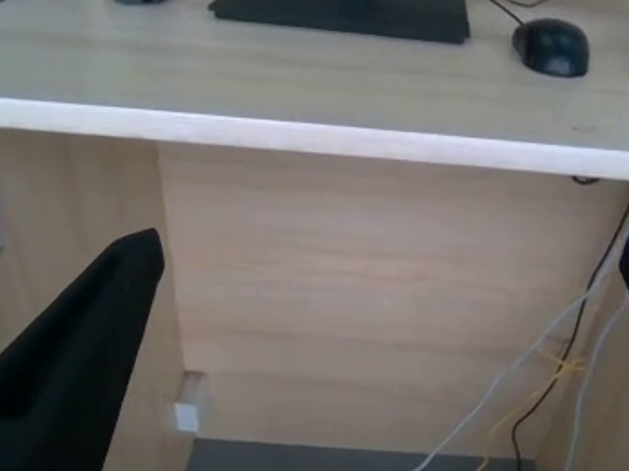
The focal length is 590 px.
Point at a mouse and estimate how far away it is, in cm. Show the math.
Pixel: (548, 40)
Edge pixels: (515, 48), (588, 48)
Apparent size = 588 - 515 = 73 px
Actual size ≈ 5.3 cm
Depth = focal length × actual size / apparent size = 590 × 5.3 / 73 = 42.8 cm
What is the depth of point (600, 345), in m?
0.940
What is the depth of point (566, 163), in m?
0.343
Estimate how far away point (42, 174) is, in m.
0.527
